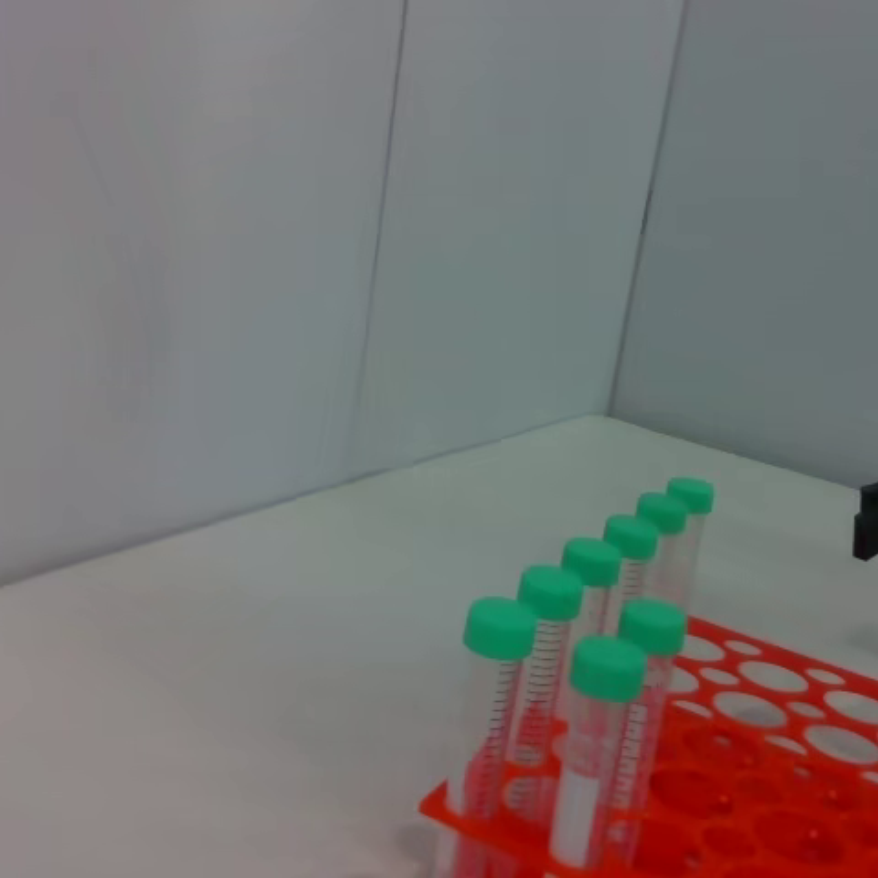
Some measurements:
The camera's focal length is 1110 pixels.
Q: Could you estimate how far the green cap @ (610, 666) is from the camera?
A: 12.2 in or so.
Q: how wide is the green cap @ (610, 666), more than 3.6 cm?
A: no
